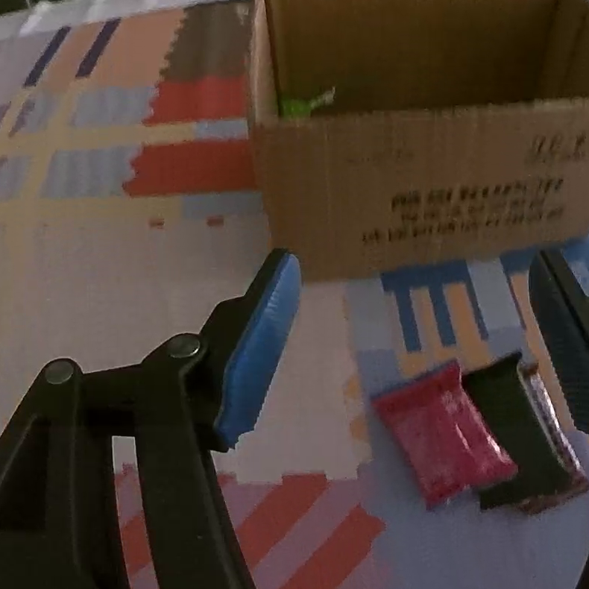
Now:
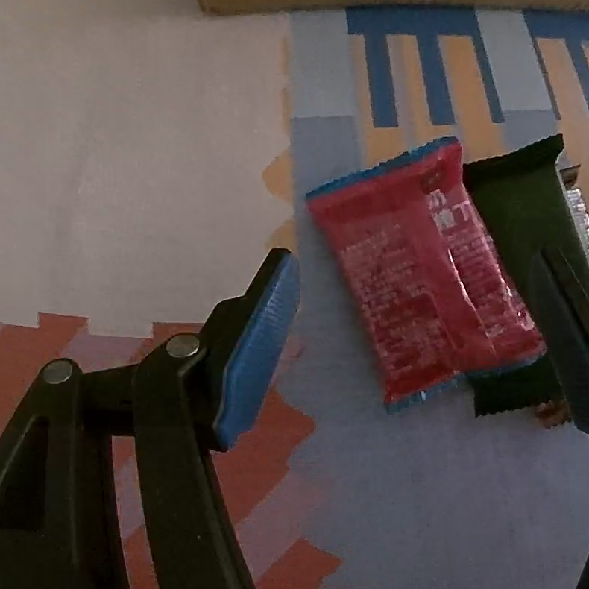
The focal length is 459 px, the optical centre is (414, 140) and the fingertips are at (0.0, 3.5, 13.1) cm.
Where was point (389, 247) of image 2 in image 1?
[421, 423]
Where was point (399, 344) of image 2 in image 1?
[432, 474]
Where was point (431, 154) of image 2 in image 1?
[442, 370]
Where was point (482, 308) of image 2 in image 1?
[477, 452]
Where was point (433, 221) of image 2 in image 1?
[445, 408]
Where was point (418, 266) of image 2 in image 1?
[439, 433]
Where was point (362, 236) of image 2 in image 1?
[406, 419]
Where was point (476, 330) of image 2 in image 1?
[475, 464]
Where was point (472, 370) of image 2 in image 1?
[475, 485]
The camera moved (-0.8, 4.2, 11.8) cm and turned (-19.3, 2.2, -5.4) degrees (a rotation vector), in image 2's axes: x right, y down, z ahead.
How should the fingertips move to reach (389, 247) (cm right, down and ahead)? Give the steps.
In image 1: (421, 423)
Lens distortion: too large to triangulate
Depth ≈ 14.3 cm
Right of the camera = (x - centre x) · depth / focal length = (389 - 414) · 14.3 / 459 = -0.8 cm
Down from the camera = (y - centre y) · depth / focal length = (247 - 140) · 14.3 / 459 = 3.3 cm
Offset = (right, down, depth) - fingertips = (-0.8, 3.3, 14.3) - (0.0, 3.5, 13.1) = (-0.8, -0.2, 1.2) cm
Between the fingers? maybe
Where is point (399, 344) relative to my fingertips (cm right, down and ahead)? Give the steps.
In image 1: (432, 474)
Lens distortion: too large to triangulate
Depth ≈ 13.5 cm
Right of the camera ≈ -0.5 cm
Down from the camera ≈ 6.4 cm
Offset = (right, down, depth) - fingertips = (-0.5, 6.4, 13.5) - (0.0, 3.5, 13.1) = (-0.5, 2.9, 0.4) cm
Between the fingers? no
